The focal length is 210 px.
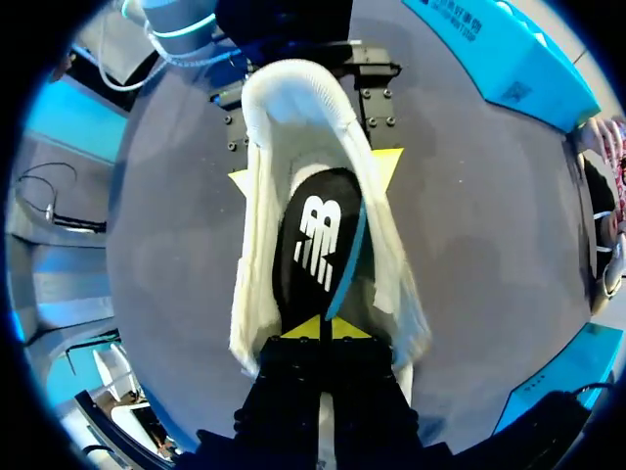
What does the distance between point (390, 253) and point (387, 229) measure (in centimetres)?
1.0

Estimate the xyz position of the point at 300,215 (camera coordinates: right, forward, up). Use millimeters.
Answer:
(-15, 116, 14)

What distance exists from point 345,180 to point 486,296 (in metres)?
0.18

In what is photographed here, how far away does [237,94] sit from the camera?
104 millimetres

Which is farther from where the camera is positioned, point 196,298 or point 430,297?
point 196,298

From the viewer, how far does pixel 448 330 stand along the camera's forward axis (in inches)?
6.32

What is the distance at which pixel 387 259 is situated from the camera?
0.280 feet

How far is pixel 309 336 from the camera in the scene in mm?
91

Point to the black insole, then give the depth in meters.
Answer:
[313,245], 0.111 meters

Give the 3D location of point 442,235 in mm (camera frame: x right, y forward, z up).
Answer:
(105, 166, 5)

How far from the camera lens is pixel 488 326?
0.15m

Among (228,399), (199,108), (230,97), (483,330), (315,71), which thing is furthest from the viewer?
(199,108)

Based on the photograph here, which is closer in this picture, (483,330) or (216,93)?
(216,93)

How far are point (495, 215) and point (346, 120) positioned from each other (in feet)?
0.62

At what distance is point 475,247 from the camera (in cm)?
16.2

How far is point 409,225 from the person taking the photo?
16.9cm

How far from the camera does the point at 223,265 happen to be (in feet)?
0.60

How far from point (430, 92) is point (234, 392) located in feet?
1.38
